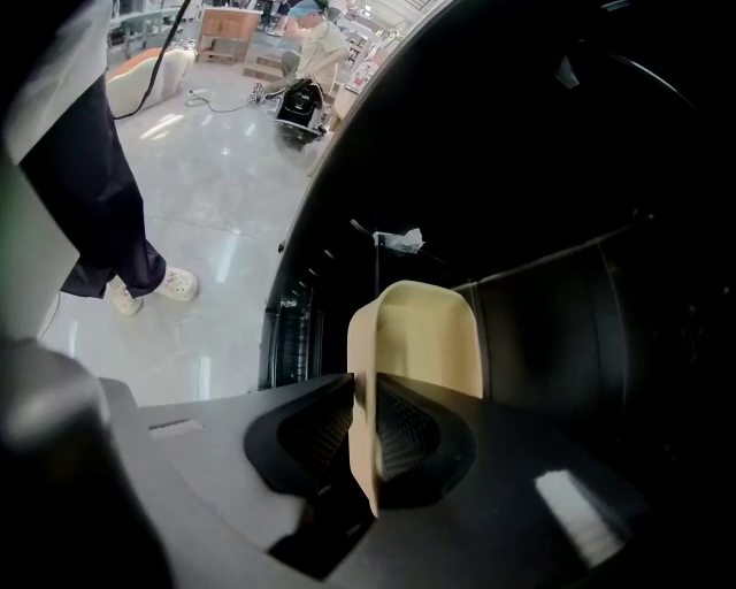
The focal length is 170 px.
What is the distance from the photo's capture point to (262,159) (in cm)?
81.0

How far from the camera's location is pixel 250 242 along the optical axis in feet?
2.28

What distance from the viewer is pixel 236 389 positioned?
1.705ft

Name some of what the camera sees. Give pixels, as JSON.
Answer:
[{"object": "cream plastic container", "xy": [427, 341]}]

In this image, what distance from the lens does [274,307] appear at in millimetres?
543

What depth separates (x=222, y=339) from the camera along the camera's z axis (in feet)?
1.78

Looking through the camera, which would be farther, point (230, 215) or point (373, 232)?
point (230, 215)

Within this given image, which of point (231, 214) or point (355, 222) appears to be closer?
point (355, 222)

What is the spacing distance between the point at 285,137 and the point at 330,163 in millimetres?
1379

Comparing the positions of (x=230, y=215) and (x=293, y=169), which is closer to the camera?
(x=230, y=215)

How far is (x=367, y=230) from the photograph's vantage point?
0.557ft

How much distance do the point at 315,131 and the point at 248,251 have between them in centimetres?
104.4

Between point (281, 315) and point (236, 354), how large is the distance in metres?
0.26

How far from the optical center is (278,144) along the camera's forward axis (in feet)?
2.89

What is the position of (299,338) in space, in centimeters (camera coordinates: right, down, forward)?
(-25.5, 19.1, 62.5)

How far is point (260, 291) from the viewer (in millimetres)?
673

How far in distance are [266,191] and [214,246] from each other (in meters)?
0.40

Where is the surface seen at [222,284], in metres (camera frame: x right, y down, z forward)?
(-0.589, -0.016, 0.594)
